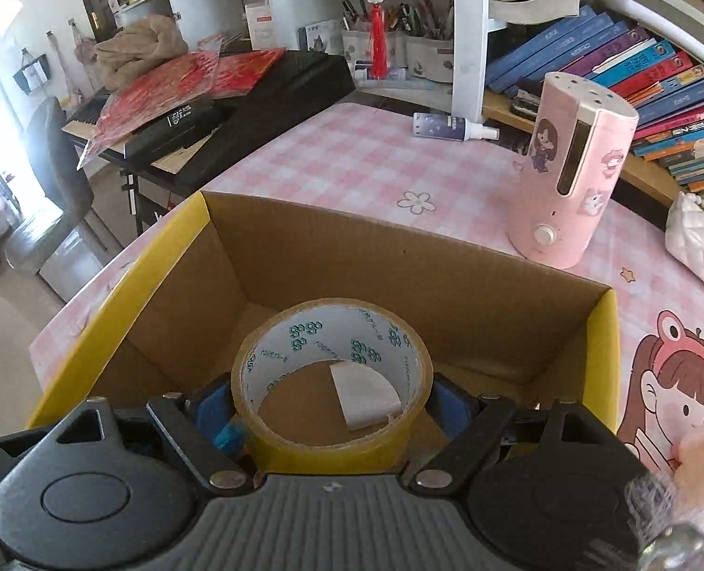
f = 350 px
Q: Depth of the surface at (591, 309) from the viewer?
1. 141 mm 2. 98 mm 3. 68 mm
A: 1
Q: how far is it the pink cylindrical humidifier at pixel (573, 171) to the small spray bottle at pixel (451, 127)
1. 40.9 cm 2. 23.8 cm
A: 2
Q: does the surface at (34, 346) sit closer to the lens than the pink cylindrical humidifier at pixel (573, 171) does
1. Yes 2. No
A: 2
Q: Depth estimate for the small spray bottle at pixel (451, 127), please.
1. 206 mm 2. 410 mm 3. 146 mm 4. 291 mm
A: 2
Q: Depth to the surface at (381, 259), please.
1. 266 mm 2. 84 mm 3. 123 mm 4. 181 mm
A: 4
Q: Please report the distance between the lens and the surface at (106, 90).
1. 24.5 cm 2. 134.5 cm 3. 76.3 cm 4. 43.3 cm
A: 3
